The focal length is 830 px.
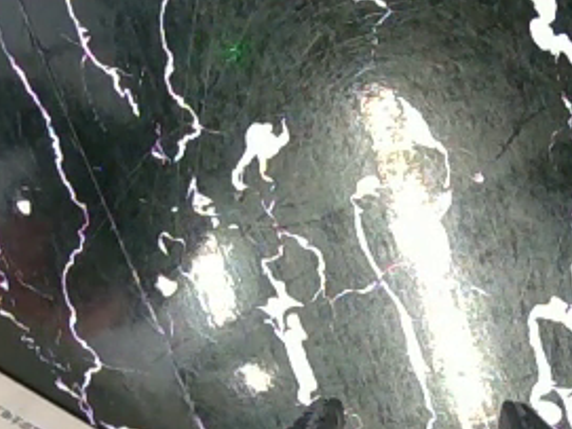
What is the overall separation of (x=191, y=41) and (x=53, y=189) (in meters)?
0.065

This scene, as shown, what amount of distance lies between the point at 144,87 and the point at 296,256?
2.30 inches

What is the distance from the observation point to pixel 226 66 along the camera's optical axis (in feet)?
0.710

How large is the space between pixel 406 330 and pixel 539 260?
42 mm

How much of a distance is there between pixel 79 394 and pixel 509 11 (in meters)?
0.181

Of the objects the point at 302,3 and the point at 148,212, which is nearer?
the point at 302,3

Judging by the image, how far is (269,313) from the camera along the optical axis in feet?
0.772

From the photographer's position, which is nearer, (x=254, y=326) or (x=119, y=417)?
(x=254, y=326)

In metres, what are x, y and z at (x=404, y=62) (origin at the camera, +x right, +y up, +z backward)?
(0.028, 0.035, -0.196)

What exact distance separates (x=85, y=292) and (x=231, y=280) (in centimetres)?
5.1

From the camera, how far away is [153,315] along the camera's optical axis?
25.3cm

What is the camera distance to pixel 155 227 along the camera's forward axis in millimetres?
242

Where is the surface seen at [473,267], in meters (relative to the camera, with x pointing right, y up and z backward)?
(0.047, -0.013, -0.204)

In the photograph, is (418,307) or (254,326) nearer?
(418,307)

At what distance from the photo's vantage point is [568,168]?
0.611 feet

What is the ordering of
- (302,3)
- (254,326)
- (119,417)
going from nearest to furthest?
(302,3)
(254,326)
(119,417)

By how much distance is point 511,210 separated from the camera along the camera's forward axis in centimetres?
19.5

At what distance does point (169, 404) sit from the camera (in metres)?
0.262

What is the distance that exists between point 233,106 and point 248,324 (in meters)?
0.062

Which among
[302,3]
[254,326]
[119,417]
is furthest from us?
[119,417]

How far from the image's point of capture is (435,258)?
0.208 m

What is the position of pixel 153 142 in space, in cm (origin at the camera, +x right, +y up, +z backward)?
(-3.4, 1.8, -23.3)

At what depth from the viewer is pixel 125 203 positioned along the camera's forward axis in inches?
9.58
